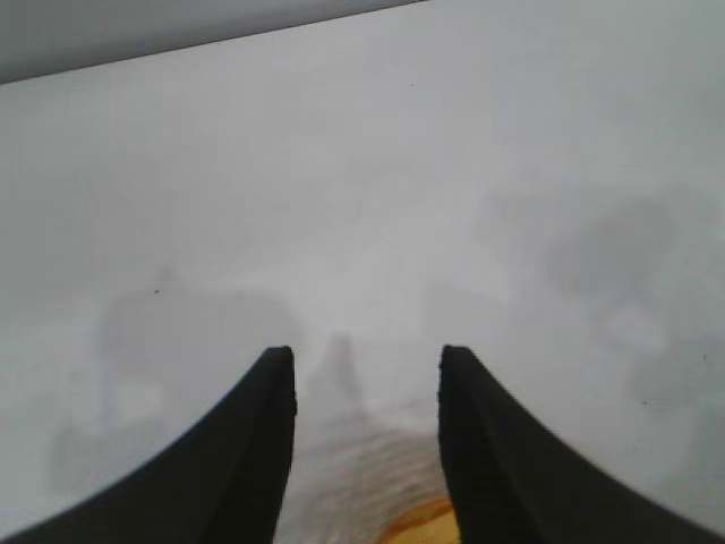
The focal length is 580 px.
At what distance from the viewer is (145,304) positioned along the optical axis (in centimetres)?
26.2

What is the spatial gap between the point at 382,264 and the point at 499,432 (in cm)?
19.3

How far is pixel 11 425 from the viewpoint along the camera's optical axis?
245mm

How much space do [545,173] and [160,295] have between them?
0.650ft

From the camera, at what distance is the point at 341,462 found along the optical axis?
256 mm

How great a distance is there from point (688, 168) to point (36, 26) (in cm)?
36.5

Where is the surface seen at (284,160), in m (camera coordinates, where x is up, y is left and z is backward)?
(0.049, 0.043, -0.296)

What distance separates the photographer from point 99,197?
10.85 inches

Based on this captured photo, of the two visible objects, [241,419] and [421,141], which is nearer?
[241,419]

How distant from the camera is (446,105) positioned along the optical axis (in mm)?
315

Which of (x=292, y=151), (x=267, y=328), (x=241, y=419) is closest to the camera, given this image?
(x=241, y=419)

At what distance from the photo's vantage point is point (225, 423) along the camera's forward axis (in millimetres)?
89

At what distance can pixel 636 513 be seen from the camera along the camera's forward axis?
6.7cm

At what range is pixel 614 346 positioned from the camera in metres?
0.283

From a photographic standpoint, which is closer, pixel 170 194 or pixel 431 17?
pixel 170 194

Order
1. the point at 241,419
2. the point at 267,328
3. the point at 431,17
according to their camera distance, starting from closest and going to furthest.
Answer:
1. the point at 241,419
2. the point at 267,328
3. the point at 431,17

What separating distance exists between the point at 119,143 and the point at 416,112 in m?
0.151

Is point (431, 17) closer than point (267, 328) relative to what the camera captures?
No

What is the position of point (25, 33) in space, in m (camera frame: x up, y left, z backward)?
(0.125, 0.192, -0.330)

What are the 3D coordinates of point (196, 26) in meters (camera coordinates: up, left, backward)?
(0.142, 0.107, -0.363)

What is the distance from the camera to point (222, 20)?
366 millimetres

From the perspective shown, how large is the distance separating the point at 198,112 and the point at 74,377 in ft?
0.462

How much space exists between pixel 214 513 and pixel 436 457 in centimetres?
21.0
